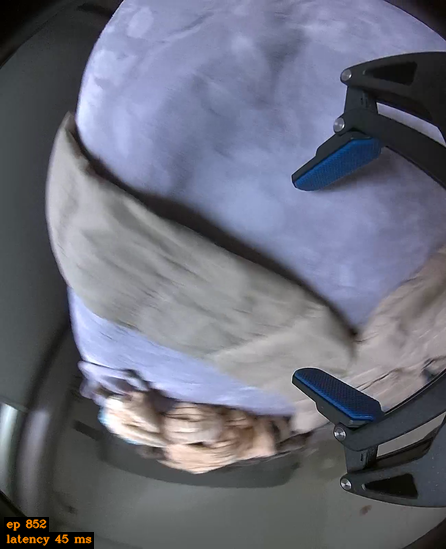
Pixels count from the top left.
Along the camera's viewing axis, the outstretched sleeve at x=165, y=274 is 0.130 m out.
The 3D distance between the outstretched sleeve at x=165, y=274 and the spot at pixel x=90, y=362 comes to 0.287 m.
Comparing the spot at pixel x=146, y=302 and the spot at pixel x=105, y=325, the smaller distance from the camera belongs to the spot at pixel x=146, y=302.
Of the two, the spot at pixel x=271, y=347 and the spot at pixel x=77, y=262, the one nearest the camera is the spot at pixel x=77, y=262.
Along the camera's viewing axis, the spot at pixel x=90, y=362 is 0.280 m out.
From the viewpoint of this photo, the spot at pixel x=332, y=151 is 0.064 m away.
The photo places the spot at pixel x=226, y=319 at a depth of 0.162 m.
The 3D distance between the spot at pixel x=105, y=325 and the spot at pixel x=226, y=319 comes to 0.130 m.
